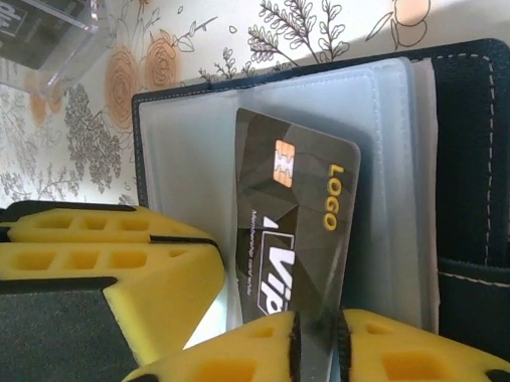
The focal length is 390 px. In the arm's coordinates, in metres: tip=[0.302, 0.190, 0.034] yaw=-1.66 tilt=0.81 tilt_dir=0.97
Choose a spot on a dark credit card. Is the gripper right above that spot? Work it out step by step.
Dark credit card: at (292, 209)
Spot straight below the gripper: (320, 327)
Offset right in the image: about -0.009 m
Offset up in the image: about 0.027 m
Image right, in the arm's axes = (cos(yaw), sin(yaw)) = (cos(-1.66), sin(-1.66)) = (-0.089, -0.996)
Image up, in the arm's axes = (-sin(yaw), cos(yaw)) = (0.996, -0.089)
Move = offset right * image right + offset up * image up = -0.009 * (-0.089, -0.996) + 0.027 * (0.996, -0.089) = (0.028, 0.007) m
Goal = tip + move = (0.302, 0.190) + (0.028, 0.007) = (0.330, 0.197) m
Length of the move = sqrt(0.028^2 + 0.007^2) = 0.029 m
Lined up (within 0.02 m)? 0.029 >= 0.02, so no
